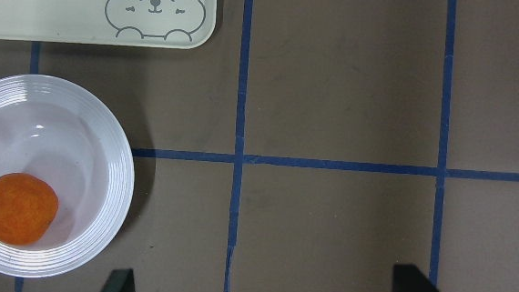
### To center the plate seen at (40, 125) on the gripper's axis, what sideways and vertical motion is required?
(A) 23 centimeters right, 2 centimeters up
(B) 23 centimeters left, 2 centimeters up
(B)

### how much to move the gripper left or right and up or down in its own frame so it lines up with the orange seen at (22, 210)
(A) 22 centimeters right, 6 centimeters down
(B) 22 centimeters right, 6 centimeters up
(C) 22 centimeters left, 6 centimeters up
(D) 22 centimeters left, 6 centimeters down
(D)

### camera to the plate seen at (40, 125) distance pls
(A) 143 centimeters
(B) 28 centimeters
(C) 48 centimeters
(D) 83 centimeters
(C)

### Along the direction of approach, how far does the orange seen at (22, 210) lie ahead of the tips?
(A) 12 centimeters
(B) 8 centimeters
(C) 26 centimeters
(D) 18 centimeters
(C)

